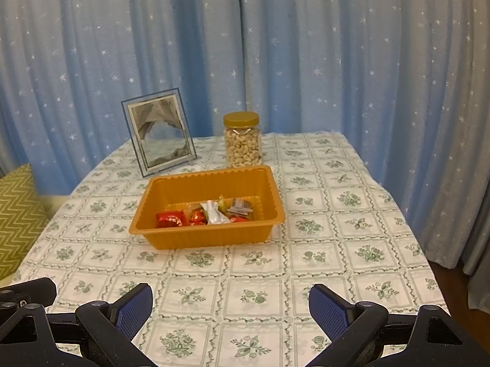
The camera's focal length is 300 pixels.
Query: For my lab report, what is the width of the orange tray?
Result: 0.269 metres, roughly.
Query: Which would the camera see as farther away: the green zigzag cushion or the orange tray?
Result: The green zigzag cushion is the more distant one.
